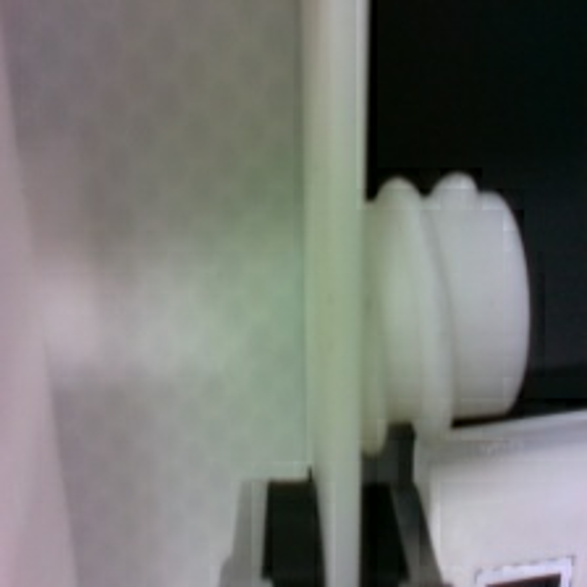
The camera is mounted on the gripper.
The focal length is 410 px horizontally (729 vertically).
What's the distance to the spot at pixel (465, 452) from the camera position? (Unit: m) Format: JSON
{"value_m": 0.099}

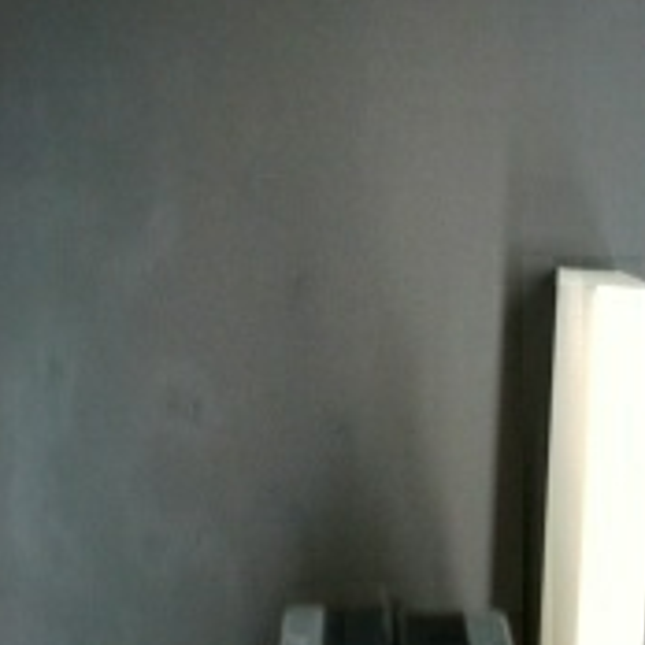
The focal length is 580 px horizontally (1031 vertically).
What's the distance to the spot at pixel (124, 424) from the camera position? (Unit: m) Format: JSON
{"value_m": 0.201}

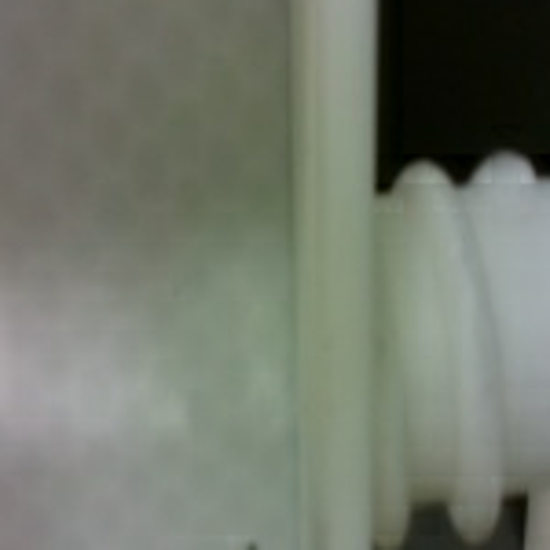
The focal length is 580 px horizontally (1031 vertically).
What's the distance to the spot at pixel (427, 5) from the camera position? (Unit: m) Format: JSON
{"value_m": 0.090}

